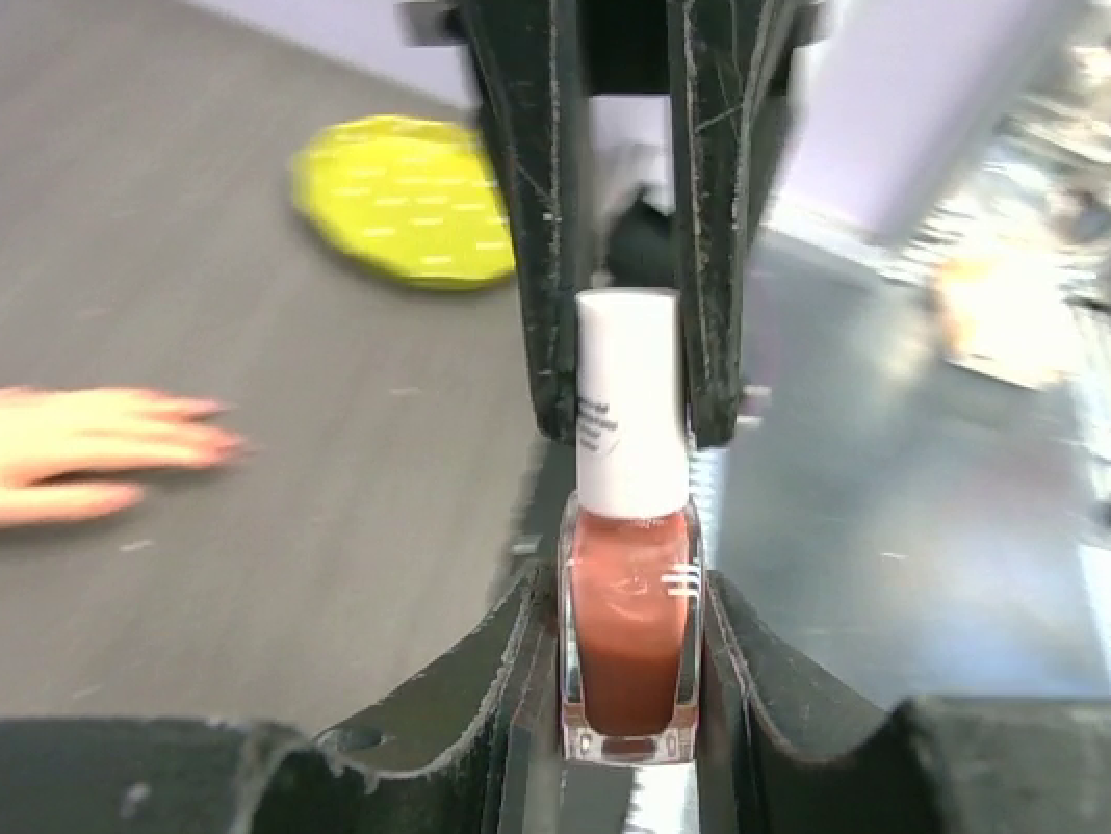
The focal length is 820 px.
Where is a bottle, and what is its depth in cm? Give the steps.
Position in the image: (631, 541)
Endpoints: (630, 290), (630, 762)
Size in the image = 762 - 290 = 472 px
Real size ≈ 6.7 cm
Distance = focal length × real size / size in the image = 820 × 6.7 / 472 = 11.6 cm
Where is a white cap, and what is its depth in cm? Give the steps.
Position in the image: (631, 406)
Endpoints: (632, 290), (632, 518)
Size in the image = 518 - 290 = 228 px
Real size ≈ 3.0 cm
Distance = focal length × real size / size in the image = 820 × 3.0 / 228 = 10.8 cm
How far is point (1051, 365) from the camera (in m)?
0.769
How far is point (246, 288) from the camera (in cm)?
55.3
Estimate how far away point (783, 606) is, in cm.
55.0
